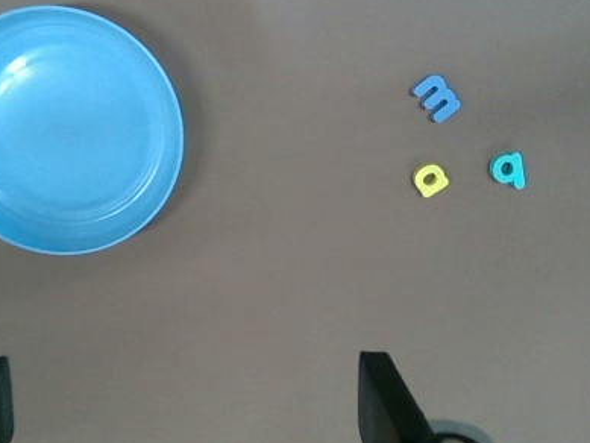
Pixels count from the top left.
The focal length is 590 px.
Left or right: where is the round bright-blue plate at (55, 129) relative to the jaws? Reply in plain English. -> To grasp the round bright-blue plate at (55, 129), the jaws have to slide left.
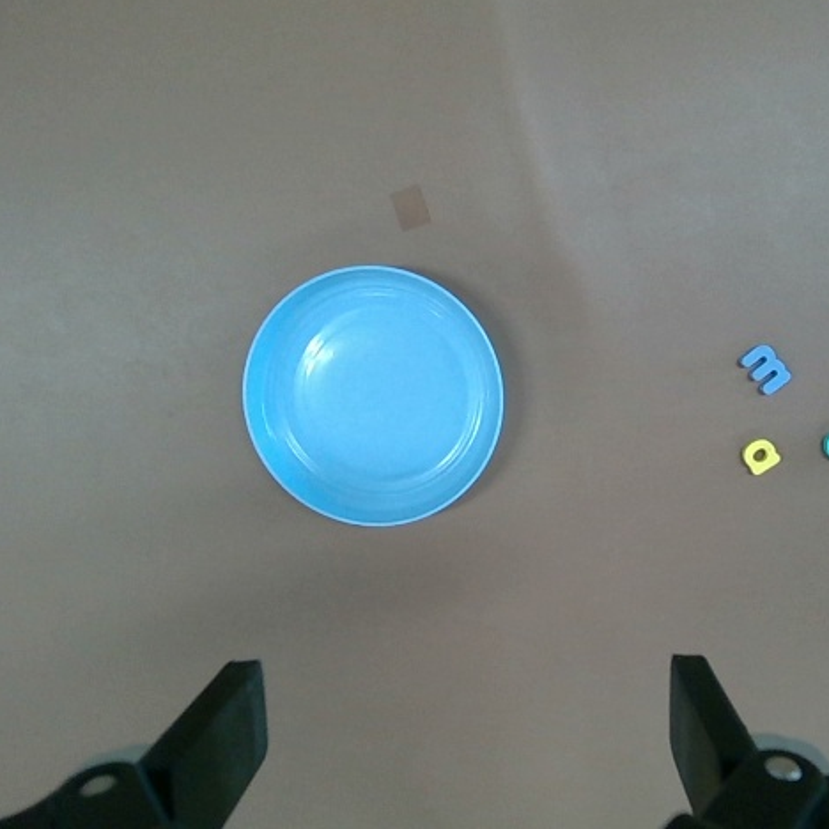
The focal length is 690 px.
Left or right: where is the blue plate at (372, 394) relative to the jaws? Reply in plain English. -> To grasp the blue plate at (372, 394), the jaws have to slide left.
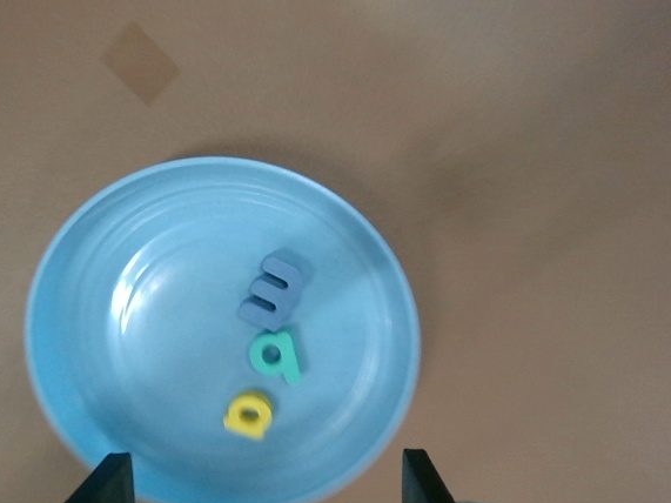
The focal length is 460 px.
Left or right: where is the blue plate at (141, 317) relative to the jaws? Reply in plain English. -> To grasp the blue plate at (141, 317), the jaws have to slide left.
